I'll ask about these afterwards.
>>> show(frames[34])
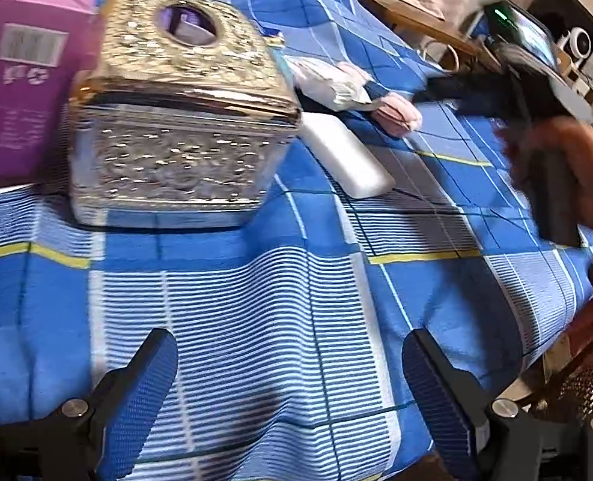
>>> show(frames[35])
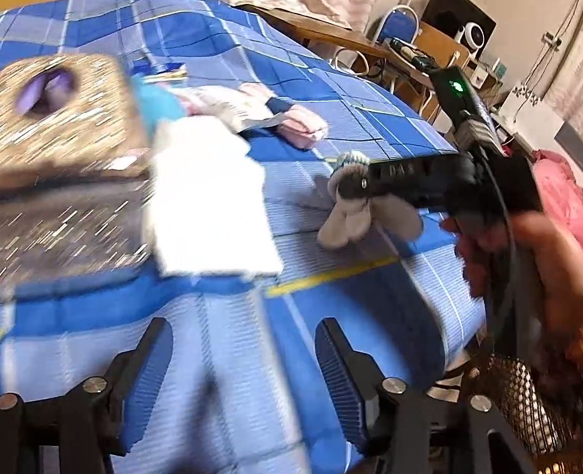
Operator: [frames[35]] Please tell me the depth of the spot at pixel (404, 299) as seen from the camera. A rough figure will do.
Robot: 27 centimetres
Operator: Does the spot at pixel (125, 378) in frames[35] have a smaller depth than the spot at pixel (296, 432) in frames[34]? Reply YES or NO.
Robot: YES
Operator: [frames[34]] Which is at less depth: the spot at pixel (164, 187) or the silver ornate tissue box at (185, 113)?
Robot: The silver ornate tissue box at (185, 113)
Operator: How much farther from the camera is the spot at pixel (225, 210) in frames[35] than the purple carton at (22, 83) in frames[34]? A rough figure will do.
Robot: 9 centimetres
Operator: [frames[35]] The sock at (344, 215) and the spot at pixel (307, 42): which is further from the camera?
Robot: The spot at pixel (307, 42)
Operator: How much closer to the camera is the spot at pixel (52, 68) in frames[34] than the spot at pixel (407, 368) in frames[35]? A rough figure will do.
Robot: 9 centimetres
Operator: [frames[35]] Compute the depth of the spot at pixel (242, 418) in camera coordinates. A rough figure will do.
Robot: 16 centimetres
